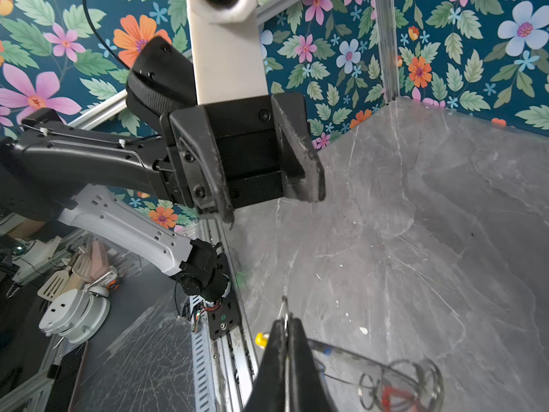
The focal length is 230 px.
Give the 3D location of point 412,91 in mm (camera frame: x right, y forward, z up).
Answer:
(461, 737, 358)

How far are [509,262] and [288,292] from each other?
378 millimetres

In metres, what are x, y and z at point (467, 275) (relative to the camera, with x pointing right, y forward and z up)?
(0.316, 0.366, -0.107)

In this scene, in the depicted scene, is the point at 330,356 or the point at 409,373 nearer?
the point at 409,373

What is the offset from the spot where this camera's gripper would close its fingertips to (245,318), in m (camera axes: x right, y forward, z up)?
(-0.061, 0.398, -0.172)

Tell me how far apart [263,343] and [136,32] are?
0.679 m

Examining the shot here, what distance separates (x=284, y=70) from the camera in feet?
2.202

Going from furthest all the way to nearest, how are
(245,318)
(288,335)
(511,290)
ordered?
1. (245,318)
2. (511,290)
3. (288,335)

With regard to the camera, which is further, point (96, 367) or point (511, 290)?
point (96, 367)

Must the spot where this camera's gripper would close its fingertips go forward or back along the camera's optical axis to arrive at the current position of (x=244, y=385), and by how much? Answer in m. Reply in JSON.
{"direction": "back", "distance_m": 0.032}

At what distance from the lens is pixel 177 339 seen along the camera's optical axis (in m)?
0.533

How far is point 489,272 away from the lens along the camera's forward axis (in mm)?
355

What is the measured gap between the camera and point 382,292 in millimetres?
410

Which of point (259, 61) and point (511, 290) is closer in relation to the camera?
point (259, 61)

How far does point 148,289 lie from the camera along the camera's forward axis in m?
0.682

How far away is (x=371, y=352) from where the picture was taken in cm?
36.3

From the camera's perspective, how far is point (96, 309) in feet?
2.186

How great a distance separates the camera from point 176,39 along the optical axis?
55.3 cm

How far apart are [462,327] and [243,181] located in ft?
1.268

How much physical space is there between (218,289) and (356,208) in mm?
363

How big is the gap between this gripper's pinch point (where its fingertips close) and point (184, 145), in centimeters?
10.4

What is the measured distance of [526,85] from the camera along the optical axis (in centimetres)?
45.3

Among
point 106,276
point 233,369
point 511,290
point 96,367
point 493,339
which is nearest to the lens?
point 493,339

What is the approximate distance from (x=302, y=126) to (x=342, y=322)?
14.99 inches

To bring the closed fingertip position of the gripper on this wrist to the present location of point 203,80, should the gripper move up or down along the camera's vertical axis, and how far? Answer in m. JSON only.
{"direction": "up", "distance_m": 0.125}

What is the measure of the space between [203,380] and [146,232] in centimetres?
28.0

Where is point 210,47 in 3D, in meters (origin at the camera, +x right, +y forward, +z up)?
(-0.040, 0.145, 0.094)
